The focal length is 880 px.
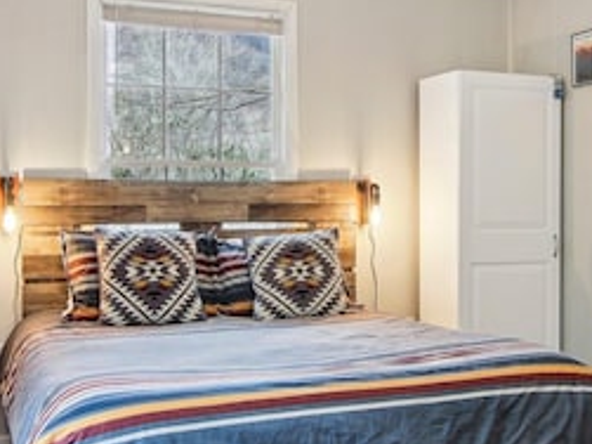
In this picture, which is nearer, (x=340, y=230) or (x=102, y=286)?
(x=102, y=286)

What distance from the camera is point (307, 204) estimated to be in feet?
14.7

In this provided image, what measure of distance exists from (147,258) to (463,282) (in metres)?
1.56

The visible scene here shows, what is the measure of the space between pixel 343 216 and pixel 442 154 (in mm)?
602

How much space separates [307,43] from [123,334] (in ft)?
6.18

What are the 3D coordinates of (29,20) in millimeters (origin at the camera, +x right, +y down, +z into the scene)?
(-1216, -932, 4118)

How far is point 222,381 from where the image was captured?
252 centimetres

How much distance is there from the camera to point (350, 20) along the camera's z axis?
4633 mm

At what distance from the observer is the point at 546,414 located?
8.64ft

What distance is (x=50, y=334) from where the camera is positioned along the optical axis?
3480 mm

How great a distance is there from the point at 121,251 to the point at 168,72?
1.06m

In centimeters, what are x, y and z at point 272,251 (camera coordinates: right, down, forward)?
(-10, 13, 398)

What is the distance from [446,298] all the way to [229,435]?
7.46ft

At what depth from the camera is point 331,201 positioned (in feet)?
14.9

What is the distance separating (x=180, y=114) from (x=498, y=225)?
1689 mm

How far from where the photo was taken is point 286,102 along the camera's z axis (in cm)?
453

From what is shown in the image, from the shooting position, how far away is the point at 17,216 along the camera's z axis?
409 centimetres

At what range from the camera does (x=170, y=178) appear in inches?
172

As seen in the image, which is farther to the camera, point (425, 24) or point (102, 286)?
point (425, 24)

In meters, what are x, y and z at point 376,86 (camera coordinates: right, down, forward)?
(0.44, -0.73, 4.68)
